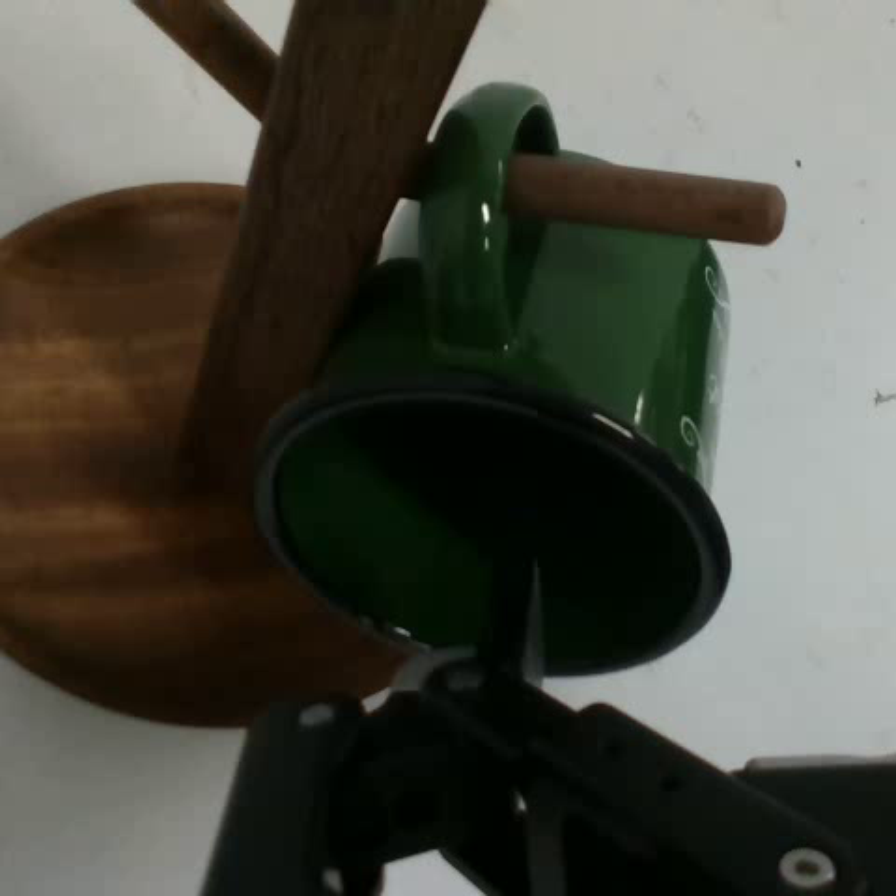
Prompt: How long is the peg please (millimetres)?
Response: 44 millimeters

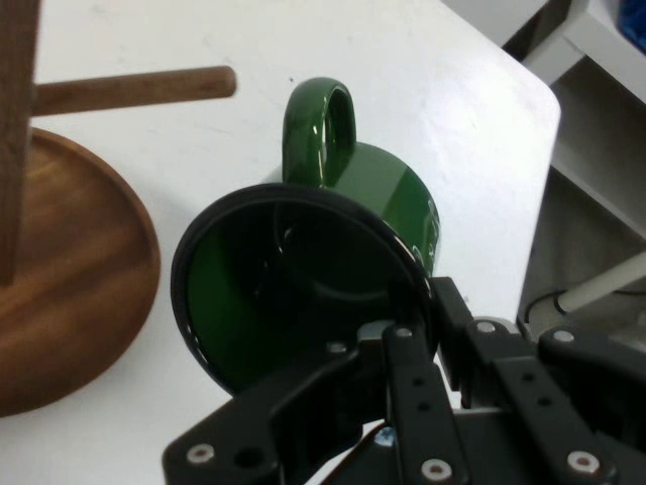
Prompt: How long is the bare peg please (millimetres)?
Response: 59 millimeters

